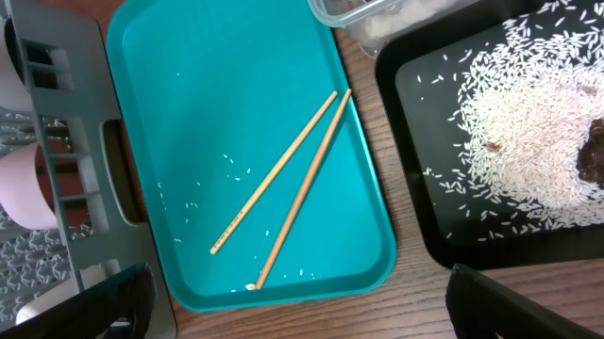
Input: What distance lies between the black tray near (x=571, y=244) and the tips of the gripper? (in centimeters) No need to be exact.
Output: That's about 24cm.
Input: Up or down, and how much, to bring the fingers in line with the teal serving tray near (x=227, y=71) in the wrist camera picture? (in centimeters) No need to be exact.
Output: Roughly 3cm up.
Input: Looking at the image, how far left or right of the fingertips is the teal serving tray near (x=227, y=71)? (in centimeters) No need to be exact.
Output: Looks like 8cm left.
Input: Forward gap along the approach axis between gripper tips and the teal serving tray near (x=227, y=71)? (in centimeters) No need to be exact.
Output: Roughly 29cm.
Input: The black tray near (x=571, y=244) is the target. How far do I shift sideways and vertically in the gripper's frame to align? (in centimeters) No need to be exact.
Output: Go 20cm right and 7cm down.
